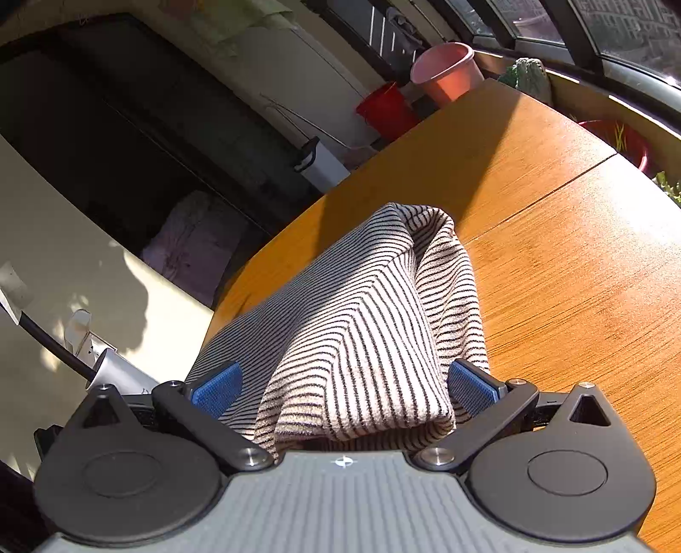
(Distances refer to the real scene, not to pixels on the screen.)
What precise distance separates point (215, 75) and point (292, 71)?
0.610 meters

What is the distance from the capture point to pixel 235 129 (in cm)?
207.5

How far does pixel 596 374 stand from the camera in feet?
0.336

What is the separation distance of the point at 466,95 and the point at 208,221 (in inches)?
82.49

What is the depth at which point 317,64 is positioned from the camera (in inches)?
71.96

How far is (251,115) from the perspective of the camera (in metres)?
2.077

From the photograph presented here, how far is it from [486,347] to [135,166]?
2.232 meters

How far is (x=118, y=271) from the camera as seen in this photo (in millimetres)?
793

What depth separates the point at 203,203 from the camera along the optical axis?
2.102 m

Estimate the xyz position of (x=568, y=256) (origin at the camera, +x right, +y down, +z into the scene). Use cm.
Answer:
(12.2, -1.8, 14.4)

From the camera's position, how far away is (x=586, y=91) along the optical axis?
2.044 ft

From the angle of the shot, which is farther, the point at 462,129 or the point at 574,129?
the point at 462,129

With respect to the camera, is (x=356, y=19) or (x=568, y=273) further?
(x=356, y=19)

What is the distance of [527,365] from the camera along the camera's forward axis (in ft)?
0.432

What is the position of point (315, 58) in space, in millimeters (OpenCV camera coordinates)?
(-225, -1628, 1794)

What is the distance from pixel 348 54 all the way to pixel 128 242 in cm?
190.3

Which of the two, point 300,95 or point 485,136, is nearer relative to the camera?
point 485,136

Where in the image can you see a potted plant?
[617, 141]
